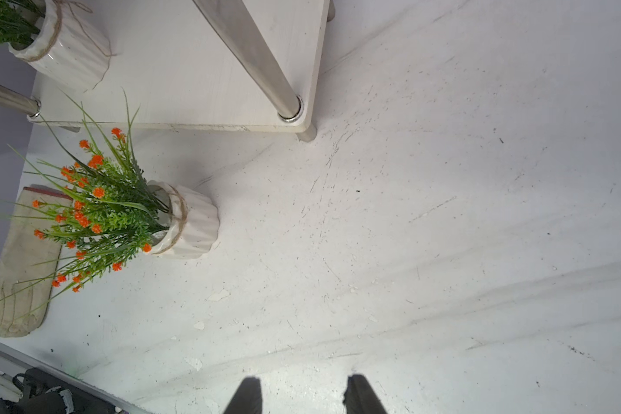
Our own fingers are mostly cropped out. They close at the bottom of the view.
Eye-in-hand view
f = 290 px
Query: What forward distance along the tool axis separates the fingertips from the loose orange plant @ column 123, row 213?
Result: The loose orange plant @ column 123, row 213 is 0.189 metres ahead.
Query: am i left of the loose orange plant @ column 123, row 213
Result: no
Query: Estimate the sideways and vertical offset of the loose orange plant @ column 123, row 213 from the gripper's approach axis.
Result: Move the gripper 0.170 metres left and 0.027 metres down.
